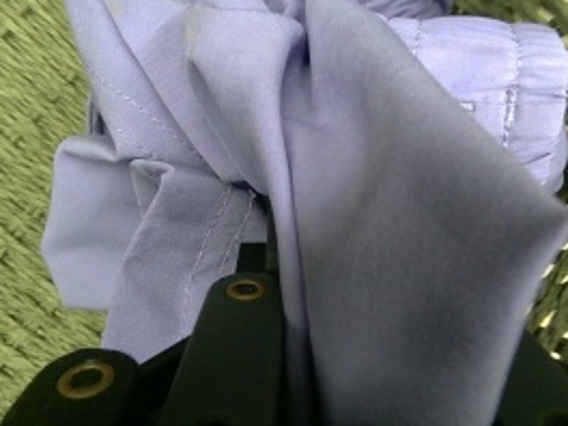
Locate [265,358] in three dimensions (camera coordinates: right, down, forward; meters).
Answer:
(-0.002, 0.020, 0.064)

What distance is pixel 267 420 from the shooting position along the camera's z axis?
0.053 metres

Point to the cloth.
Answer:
(353, 209)

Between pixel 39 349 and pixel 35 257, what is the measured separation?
0.035 m

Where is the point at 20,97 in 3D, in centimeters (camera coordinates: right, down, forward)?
(-9.5, -4.1, 16.9)

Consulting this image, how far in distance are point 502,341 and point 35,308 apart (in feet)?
0.553

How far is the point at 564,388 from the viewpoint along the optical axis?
59 mm

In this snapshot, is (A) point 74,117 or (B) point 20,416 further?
(A) point 74,117

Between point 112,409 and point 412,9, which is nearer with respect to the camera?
point 112,409

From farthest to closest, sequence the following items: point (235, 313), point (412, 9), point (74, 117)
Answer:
point (74, 117)
point (412, 9)
point (235, 313)

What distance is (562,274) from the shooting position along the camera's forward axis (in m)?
0.140

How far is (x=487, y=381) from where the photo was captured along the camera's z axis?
58mm

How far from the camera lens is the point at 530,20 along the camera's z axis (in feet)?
0.362

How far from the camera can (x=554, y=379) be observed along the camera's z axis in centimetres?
6.1

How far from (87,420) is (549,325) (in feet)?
0.417

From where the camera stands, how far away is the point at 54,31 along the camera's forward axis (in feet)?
0.553

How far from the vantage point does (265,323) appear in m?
0.072
